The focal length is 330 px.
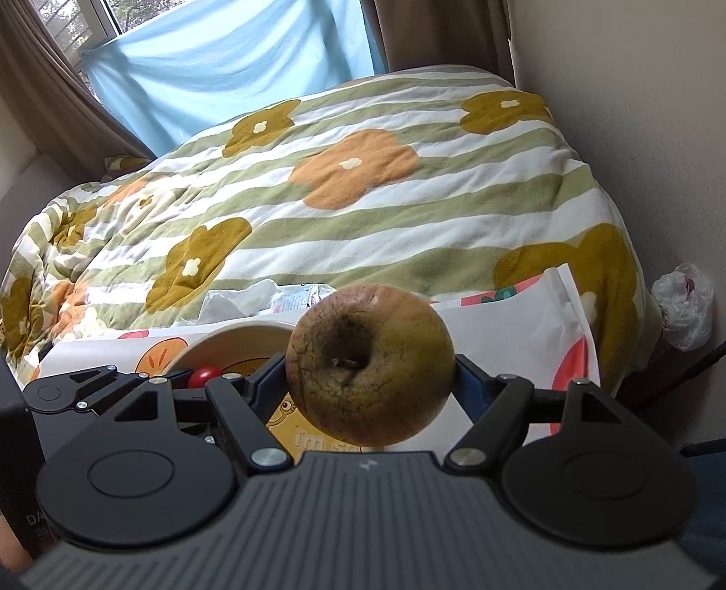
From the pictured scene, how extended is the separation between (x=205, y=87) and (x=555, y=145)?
139.2cm

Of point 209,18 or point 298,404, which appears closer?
point 298,404

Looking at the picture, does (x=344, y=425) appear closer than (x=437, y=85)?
Yes

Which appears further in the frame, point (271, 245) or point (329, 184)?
point (329, 184)

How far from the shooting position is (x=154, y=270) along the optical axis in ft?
2.35

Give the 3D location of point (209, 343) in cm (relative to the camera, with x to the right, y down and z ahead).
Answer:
(-12.3, 5.0, 24.1)

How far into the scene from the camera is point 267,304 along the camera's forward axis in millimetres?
488

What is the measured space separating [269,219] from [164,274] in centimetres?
29.9

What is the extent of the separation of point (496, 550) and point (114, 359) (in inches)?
16.49

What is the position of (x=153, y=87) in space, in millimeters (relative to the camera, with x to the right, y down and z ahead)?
(-980, -880, 1140)

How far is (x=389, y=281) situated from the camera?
498 mm

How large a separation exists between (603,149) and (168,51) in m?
1.65

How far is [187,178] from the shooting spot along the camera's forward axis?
94.6cm

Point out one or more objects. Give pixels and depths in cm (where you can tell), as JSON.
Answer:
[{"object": "tomato", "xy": [204, 375]}, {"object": "plastic bag", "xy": [684, 304]}, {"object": "large brownish apple", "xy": [370, 363], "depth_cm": 11.1}]

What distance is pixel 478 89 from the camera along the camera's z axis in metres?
0.81

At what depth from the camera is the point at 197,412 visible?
80mm

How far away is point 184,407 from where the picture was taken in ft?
0.26

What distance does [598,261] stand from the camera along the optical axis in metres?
0.39
